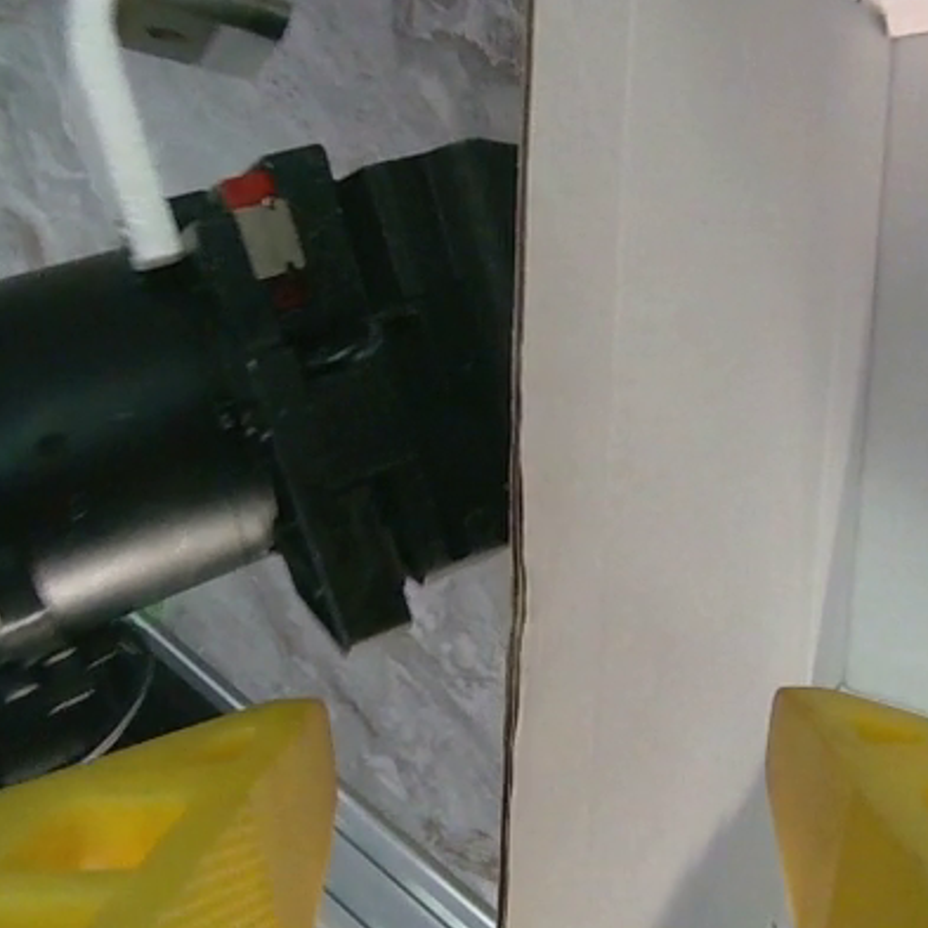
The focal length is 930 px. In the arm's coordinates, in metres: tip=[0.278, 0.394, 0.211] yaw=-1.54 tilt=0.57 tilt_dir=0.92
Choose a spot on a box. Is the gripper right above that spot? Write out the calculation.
Box: pixel (907, 341)
Spot straight below the gripper: (839, 458)
Error right in the image ≈ 0.017 m
Error up in the image ≈ 0.032 m
Image right, in the arm's axes = (cos(yaw), sin(yaw)) = (cos(-1.54), sin(-1.54)) = (0.031, -1.000)
Image up, in the arm's axes = (-sin(yaw), cos(yaw)) = (1.000, 0.031)
Move = error right × image right + error up × image up = 0.017 × (0.031, -1.000) + 0.032 × (1.000, 0.031) = (0.033, -0.016) m
Goal = tip + move = (0.278, 0.394) + (0.033, -0.016) = (0.311, 0.378) m
Distance to move = √(0.033² + (-0.016)²) = 0.037 m
Lined up (within 0.02 m)? 0.037 ≥ 0.02, so no
